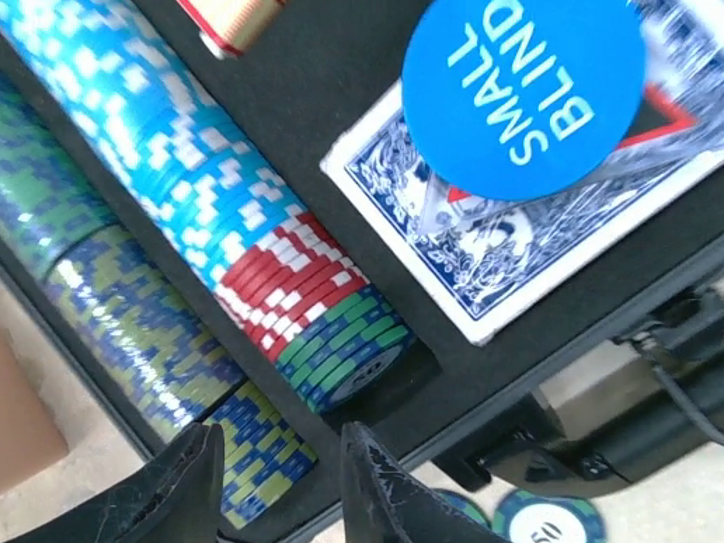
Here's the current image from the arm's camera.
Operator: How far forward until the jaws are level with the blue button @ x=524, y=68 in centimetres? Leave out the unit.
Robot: 4.5
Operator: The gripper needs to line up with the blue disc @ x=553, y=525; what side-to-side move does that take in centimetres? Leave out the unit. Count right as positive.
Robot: +9.7
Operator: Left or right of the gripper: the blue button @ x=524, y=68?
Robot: right
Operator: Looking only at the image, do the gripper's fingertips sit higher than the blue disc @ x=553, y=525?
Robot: yes
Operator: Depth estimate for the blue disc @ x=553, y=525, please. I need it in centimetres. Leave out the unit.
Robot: 22.1
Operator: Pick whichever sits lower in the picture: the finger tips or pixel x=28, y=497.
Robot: pixel x=28, y=497
